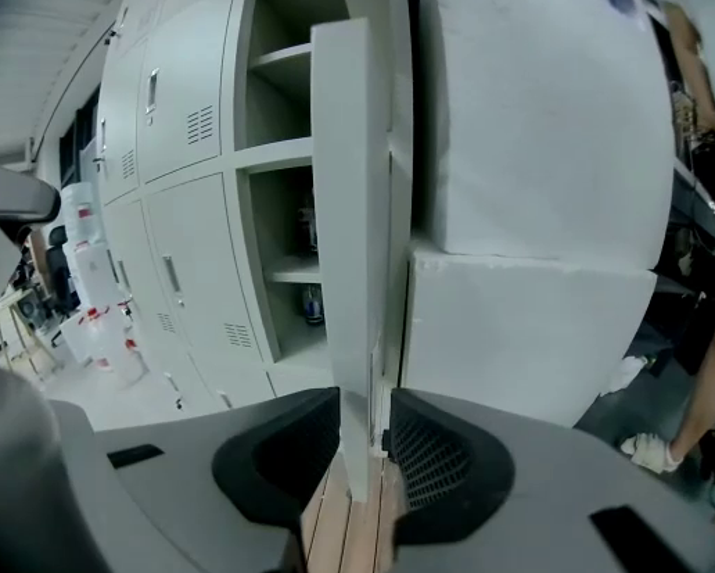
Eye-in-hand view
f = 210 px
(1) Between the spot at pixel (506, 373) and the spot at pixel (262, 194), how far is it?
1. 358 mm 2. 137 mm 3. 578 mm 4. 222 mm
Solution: 3.
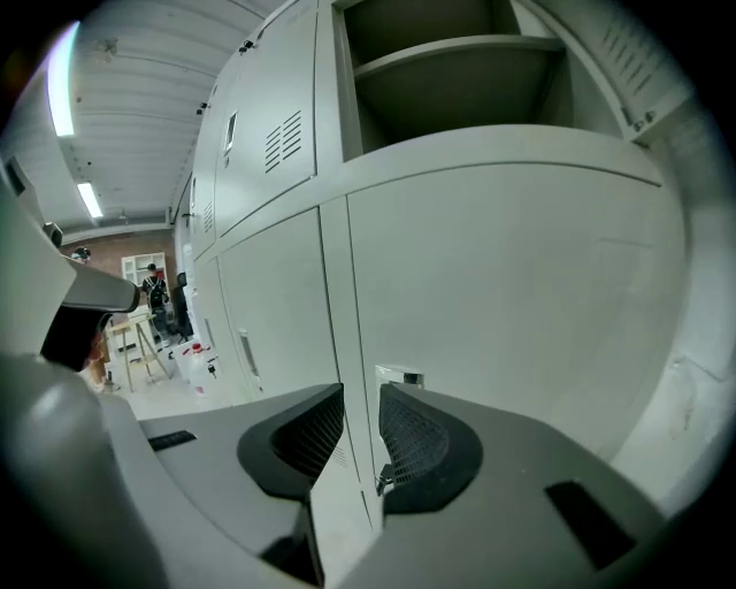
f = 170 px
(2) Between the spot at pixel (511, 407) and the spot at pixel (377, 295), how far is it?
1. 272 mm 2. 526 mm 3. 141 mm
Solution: 3.
